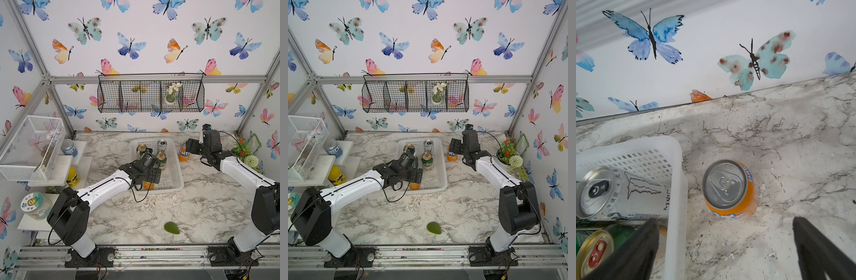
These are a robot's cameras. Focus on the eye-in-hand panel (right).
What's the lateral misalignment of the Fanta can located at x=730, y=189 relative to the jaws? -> 8mm right
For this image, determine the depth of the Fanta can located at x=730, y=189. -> 175mm
